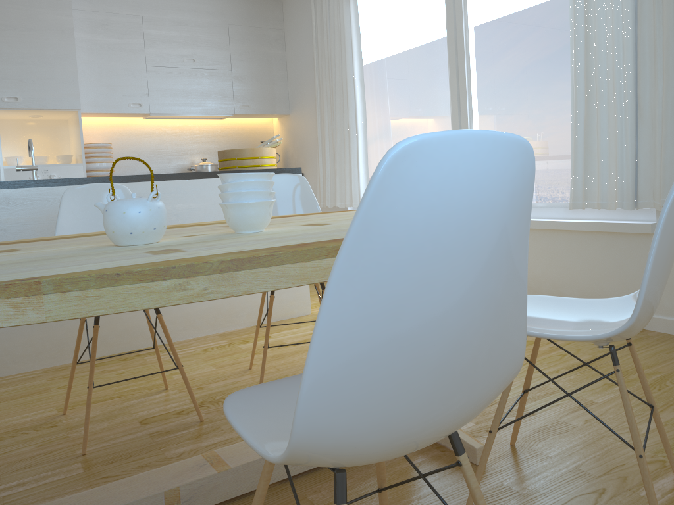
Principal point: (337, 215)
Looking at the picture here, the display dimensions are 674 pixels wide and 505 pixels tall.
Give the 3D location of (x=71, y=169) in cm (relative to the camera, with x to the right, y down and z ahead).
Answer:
(-212, -37, 465)

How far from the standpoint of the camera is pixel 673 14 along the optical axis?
8.65ft

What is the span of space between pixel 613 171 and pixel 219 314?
7.48 feet

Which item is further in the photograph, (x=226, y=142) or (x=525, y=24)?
(x=226, y=142)

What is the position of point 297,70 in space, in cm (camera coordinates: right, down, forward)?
(-39, -143, 571)

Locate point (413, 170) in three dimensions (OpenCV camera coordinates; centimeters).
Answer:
(9, -5, 68)

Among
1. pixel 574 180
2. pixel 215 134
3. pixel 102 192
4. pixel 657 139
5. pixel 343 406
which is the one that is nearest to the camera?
pixel 343 406

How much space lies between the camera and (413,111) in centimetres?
445

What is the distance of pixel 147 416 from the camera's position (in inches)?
87.2

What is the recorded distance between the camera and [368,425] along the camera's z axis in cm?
76

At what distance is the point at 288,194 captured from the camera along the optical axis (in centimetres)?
277

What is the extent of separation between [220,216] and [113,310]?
99.4 inches

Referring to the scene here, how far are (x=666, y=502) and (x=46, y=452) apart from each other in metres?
1.87

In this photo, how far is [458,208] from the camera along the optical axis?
72 centimetres

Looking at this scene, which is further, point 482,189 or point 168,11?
point 168,11

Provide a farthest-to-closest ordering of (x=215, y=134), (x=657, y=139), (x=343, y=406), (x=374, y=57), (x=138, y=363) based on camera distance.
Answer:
(x=215, y=134)
(x=374, y=57)
(x=138, y=363)
(x=657, y=139)
(x=343, y=406)

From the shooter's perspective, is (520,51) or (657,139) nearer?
(657,139)

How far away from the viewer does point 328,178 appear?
519 centimetres

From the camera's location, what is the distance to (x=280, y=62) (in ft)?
19.2

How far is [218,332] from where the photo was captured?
11.2ft

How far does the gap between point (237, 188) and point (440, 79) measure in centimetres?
301

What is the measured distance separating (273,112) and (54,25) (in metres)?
2.06

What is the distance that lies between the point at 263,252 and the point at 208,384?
1683 mm
